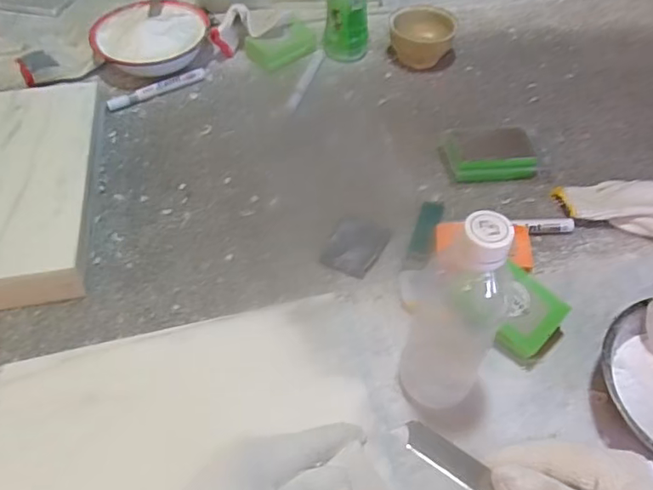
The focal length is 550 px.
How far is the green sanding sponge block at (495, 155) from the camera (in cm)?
65.6
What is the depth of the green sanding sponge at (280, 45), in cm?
80.4
